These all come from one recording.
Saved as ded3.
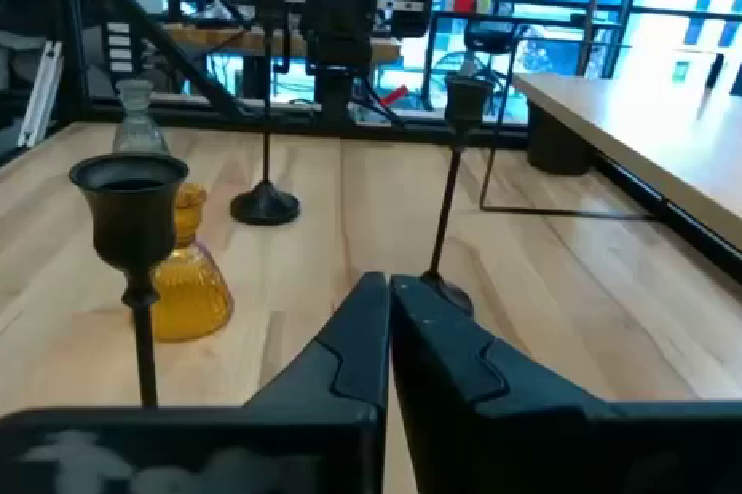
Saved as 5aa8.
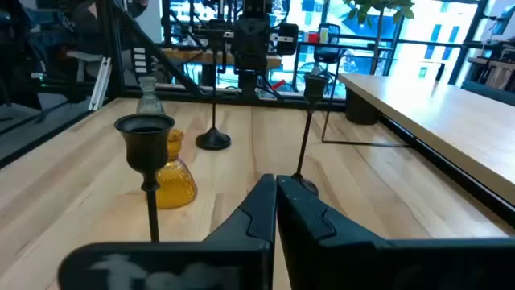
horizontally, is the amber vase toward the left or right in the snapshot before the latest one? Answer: Left.
